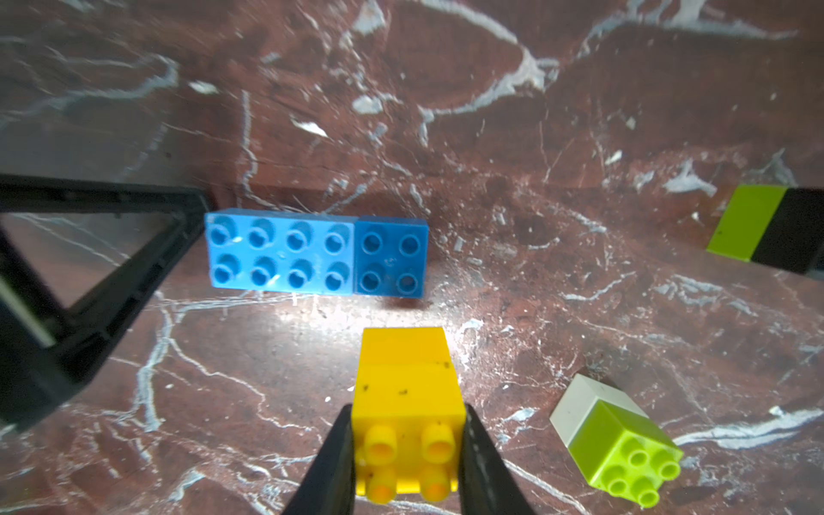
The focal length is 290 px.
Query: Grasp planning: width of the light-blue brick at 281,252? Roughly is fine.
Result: 3 cm
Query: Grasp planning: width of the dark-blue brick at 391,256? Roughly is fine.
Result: 3 cm
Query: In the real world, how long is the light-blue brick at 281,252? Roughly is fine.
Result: 6 cm
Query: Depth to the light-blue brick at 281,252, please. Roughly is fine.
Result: 13 cm
